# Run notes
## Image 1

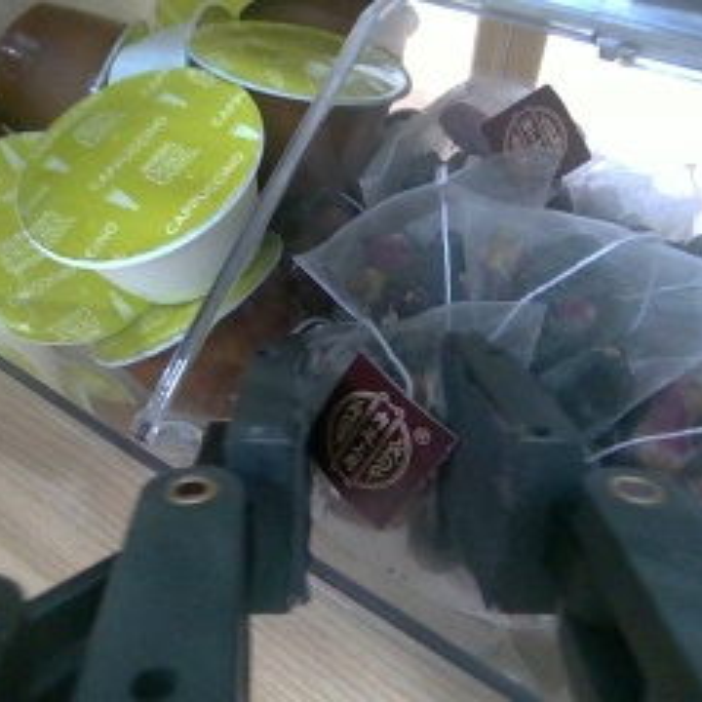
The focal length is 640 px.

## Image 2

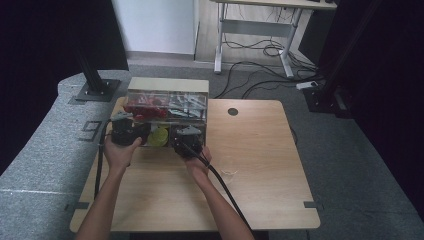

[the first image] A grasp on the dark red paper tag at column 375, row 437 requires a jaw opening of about 1.7 cm.
